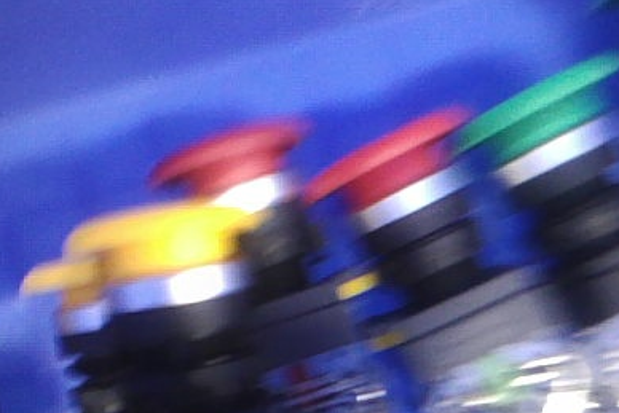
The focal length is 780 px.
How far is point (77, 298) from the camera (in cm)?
16.6
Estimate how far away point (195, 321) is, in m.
0.147
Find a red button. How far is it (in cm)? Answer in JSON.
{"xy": [406, 155], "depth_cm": 16.3}
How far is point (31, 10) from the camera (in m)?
0.151
